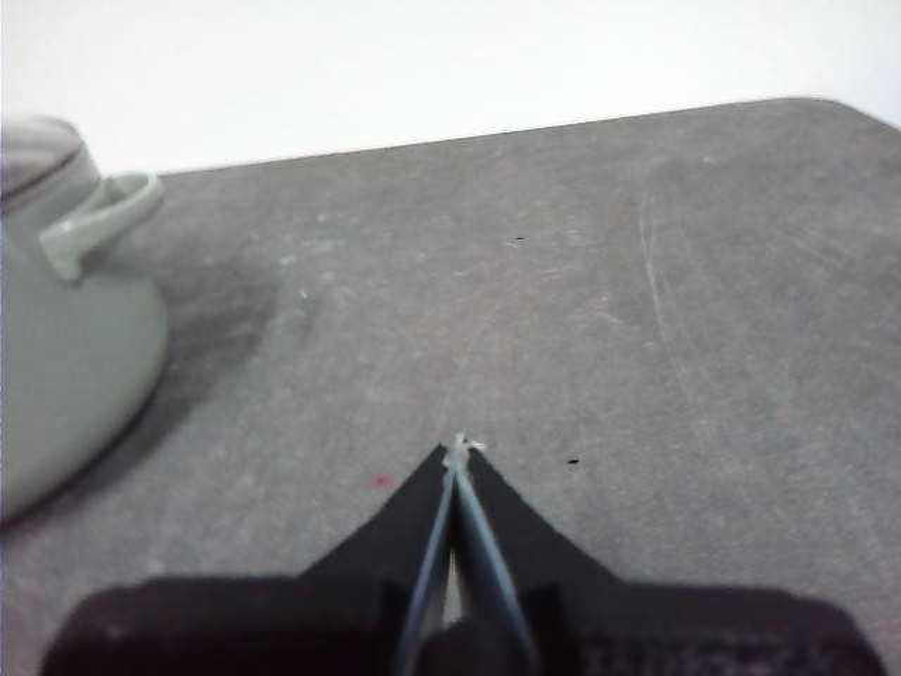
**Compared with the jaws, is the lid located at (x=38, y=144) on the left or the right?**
left

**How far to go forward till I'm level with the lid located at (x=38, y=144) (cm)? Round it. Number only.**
24

